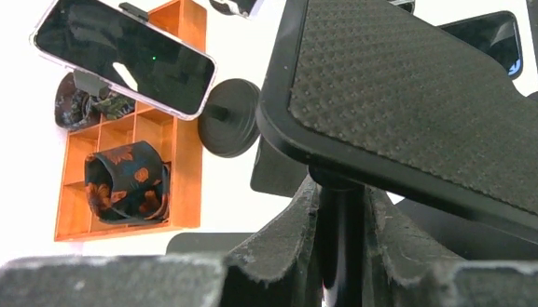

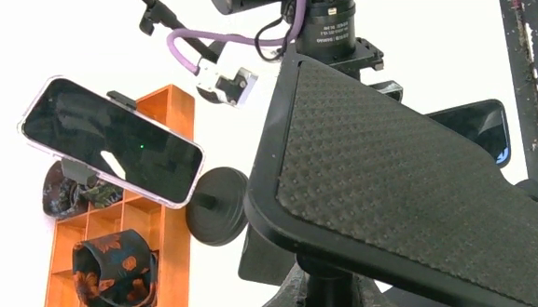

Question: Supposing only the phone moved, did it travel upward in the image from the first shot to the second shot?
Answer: No.

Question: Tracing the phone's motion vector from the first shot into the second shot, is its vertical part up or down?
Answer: Down.

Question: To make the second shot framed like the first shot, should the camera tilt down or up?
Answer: Down.

